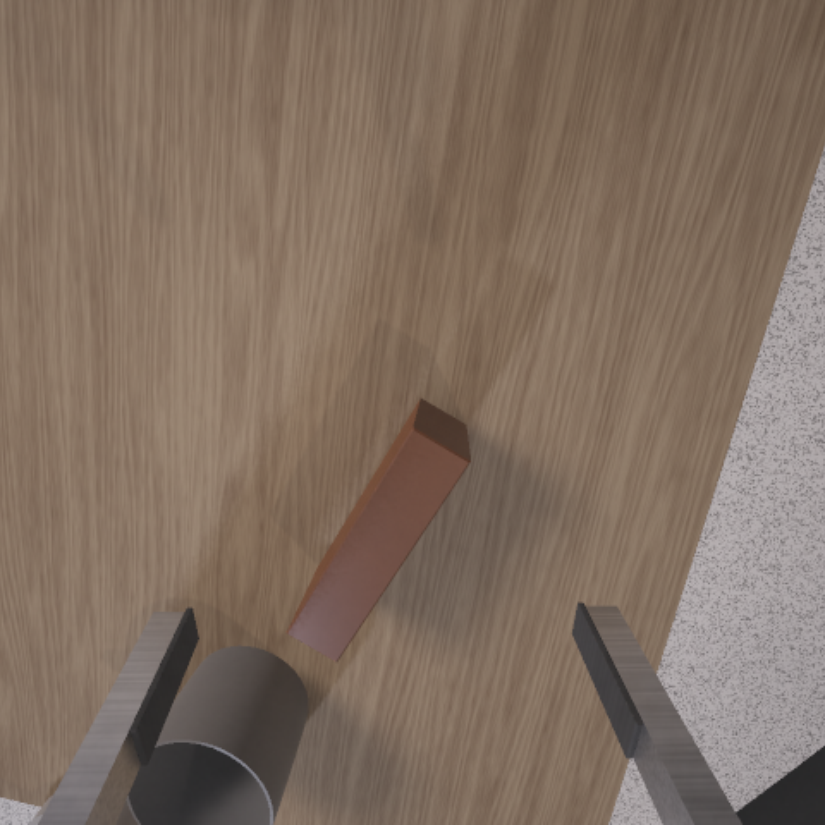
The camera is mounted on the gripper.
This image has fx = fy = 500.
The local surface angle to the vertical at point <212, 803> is 0°.
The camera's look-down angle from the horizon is 76°.
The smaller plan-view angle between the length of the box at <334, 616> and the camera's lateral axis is 60°.
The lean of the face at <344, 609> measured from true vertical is 90°.
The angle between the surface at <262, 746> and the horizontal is 90°.
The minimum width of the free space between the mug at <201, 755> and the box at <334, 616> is 6.6 cm.
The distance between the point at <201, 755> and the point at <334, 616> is 16.6 cm.
